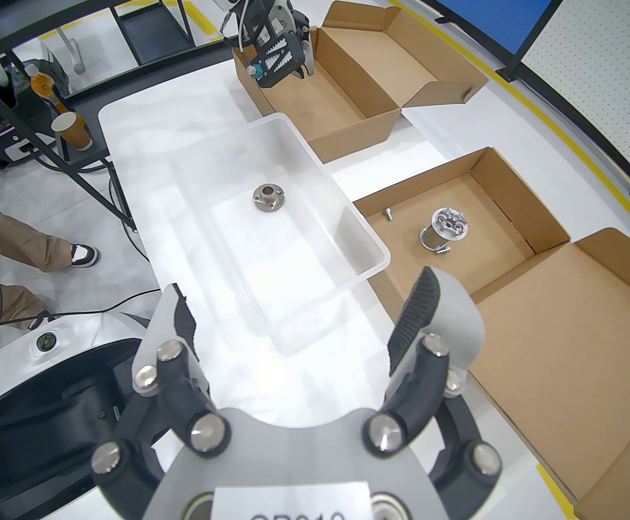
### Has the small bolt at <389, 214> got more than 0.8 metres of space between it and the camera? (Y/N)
N.

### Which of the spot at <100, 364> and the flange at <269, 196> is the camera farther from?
spot at <100, 364>

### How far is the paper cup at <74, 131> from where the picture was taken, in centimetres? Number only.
62.0

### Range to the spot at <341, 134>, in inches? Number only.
16.3

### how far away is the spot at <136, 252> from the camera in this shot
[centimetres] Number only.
95.1

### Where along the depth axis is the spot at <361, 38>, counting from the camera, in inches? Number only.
21.0

